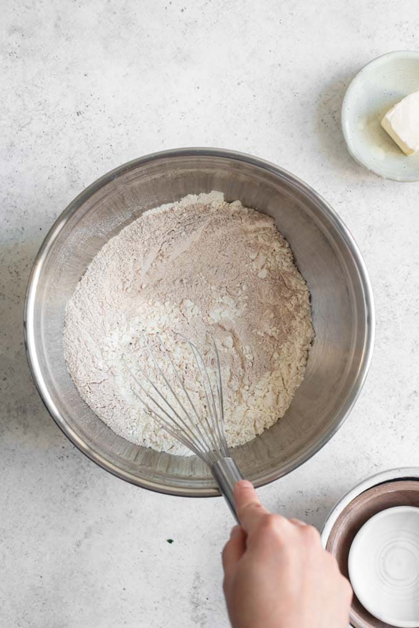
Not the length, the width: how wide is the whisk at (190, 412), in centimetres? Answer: About 5.8 centimetres
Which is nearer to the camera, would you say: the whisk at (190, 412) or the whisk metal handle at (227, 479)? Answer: The whisk metal handle
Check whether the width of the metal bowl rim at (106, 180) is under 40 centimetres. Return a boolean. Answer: True
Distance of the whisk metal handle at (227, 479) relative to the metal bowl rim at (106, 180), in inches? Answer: About 9.7 inches
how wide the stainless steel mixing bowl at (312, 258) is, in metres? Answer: About 0.280 metres
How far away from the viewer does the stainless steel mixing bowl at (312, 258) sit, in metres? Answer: About 0.737 metres
